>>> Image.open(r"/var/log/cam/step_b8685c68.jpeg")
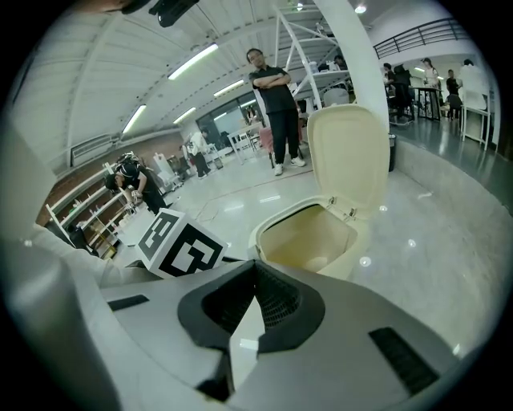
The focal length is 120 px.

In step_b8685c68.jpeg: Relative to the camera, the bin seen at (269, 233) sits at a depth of 35.7 cm.
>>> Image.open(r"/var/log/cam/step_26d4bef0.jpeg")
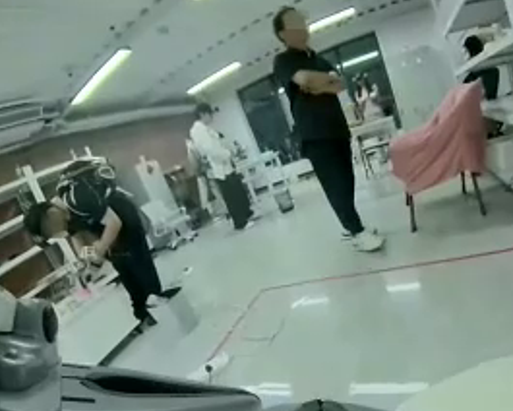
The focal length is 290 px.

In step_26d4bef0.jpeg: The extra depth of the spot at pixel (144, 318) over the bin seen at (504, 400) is 187.0 cm.
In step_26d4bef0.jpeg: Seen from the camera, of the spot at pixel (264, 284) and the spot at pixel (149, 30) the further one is the spot at pixel (149, 30).
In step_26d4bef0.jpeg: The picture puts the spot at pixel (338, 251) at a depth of 193.5 cm.
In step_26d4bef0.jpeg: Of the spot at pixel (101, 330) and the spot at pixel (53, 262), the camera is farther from the spot at pixel (53, 262).
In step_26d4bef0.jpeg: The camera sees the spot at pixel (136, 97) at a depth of 528.9 cm.
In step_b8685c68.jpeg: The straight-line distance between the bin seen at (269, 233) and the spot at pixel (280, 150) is 130.8 cm.
